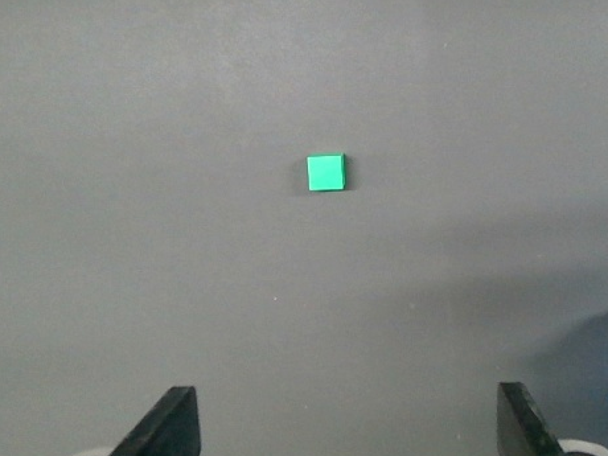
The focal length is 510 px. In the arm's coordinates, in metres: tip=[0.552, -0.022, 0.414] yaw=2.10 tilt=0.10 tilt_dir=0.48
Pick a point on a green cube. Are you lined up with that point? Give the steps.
Green cube: at (327, 169)
Spot straight below the gripper: (374, 210)
Offset right in the picture: about -0.049 m
Offset up in the picture: about 0.049 m
Picture right, in the arm's axes = (cos(yaw), sin(yaw)) = (cos(2.10), sin(2.10)) = (-0.505, 0.863)
Picture up, in the arm's axes = (-sin(yaw), cos(yaw)) = (-0.863, -0.505)
Move = offset right * picture right + offset up * picture up = -0.049 * (-0.505, 0.863) + 0.049 * (-0.863, -0.505) = (-0.018, -0.067) m
New position = tip + move = (0.552, -0.022) + (-0.018, -0.067) = (0.534, -0.089) m
Length of the move = sqrt((-0.018)^2 + (-0.067)^2) = 0.069 m
Lined up (within 0.02 m)? 0.069 >= 0.02, so no
